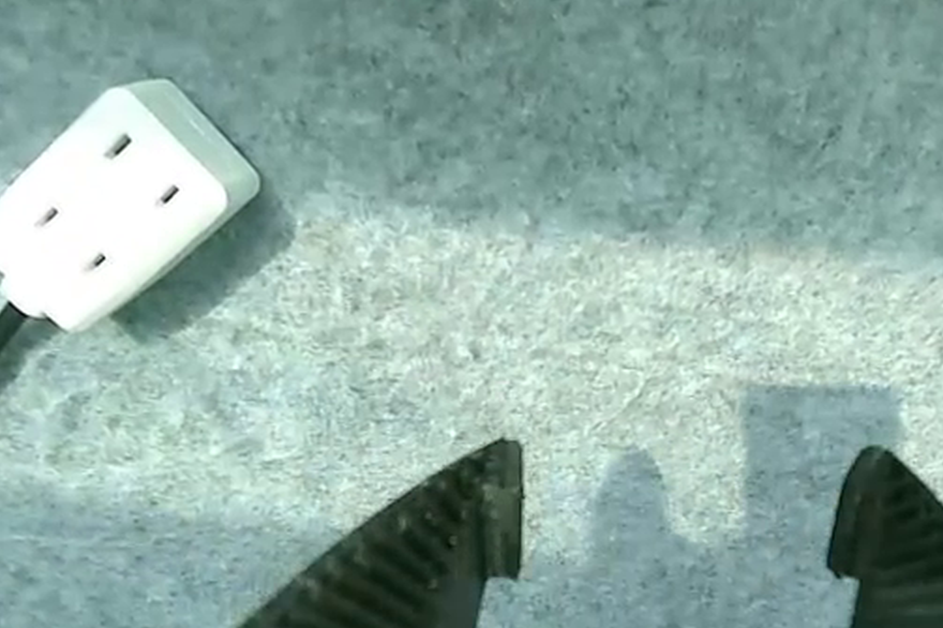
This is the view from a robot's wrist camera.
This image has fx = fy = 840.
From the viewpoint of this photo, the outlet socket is 16.4 centimetres away.
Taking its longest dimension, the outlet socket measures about 5.7 centimetres.
